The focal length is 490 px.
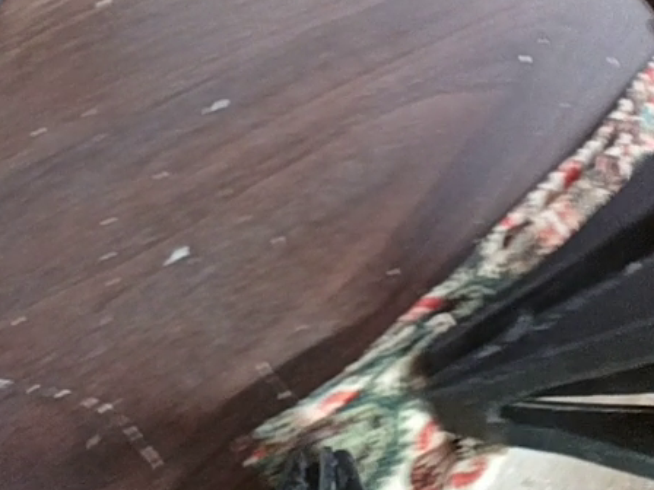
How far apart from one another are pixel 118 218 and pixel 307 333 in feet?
0.192

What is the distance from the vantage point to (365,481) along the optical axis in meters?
0.103

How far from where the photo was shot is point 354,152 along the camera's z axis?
148mm

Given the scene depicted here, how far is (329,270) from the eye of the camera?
5.29 inches

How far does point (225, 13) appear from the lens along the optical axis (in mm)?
151

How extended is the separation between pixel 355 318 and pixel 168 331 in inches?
1.95

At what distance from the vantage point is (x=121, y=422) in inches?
4.24

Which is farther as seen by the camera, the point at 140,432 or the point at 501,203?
the point at 501,203

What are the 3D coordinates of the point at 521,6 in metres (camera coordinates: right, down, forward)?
(0.092, -0.111, 0.199)

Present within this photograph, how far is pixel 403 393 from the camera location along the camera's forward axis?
0.369 ft

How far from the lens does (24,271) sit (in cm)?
11.1

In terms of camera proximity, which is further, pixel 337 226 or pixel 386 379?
pixel 337 226

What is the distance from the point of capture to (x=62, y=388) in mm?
106

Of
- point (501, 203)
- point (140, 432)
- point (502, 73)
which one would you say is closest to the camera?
point (140, 432)

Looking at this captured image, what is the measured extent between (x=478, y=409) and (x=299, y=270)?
2.33 inches

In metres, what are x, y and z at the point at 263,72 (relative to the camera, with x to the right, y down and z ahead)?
(-0.020, -0.055, 0.148)

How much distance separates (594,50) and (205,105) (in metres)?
0.191

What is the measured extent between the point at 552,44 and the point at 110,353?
8.44 inches

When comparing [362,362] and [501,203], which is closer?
[362,362]

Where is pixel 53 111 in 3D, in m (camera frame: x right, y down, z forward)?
(-0.080, -0.038, 0.125)

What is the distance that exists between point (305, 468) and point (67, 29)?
145 mm

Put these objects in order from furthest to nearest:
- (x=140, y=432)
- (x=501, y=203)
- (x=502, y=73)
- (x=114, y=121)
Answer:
(x=502, y=73)
(x=501, y=203)
(x=114, y=121)
(x=140, y=432)

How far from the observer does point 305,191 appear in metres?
0.140
